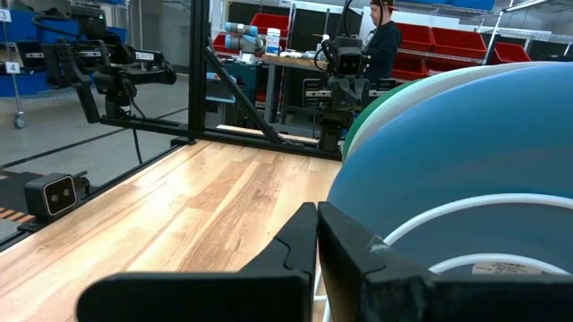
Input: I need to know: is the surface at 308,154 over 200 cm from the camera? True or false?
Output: false
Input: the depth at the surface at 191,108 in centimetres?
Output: roughly 74.3 cm
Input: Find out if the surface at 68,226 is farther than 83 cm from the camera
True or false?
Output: false
